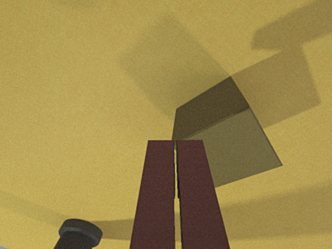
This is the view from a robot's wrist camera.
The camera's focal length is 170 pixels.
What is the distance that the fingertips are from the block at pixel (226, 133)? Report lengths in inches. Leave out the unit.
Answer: 1.8
